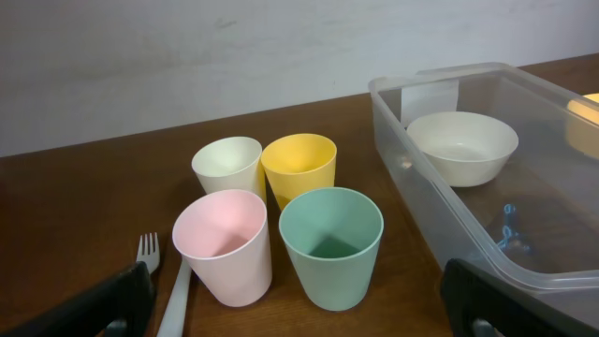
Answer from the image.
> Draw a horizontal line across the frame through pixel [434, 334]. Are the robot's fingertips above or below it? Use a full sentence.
The robot's fingertips appear above pixel [434, 334] in the frame.
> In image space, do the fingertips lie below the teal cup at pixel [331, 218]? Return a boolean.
True.
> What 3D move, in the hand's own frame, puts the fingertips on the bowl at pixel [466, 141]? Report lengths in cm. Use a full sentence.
The hand-frame displacement from the fingertips to the bowl at pixel [466, 141] is 21.7 cm right, 6.9 cm down and 30.1 cm forward.
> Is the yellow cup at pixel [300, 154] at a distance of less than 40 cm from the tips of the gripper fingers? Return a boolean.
True
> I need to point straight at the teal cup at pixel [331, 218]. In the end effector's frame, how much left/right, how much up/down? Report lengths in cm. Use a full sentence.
In the tool frame, pointing the fingers straight at the teal cup at pixel [331, 218] calls for a shift of 2.8 cm right and 8.5 cm down.
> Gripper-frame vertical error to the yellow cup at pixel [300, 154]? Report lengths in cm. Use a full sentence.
The TCP, moving up or down in the gripper's own frame to center on the yellow cup at pixel [300, 154], needs to go 6.5 cm down.
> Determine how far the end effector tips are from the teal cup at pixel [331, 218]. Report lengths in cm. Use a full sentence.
The teal cup at pixel [331, 218] is located 17.6 cm from the end effector's fingertips.
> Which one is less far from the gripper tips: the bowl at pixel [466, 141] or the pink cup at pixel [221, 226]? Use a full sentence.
In the comparison of the bowl at pixel [466, 141] and the pink cup at pixel [221, 226], the gripper's nearest is the pink cup.
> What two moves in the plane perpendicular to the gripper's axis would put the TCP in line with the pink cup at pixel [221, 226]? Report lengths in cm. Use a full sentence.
To center the pink cup at pixel [221, 226] on the tool axis, the gripper moves 7.3 cm left and 10.0 cm down.
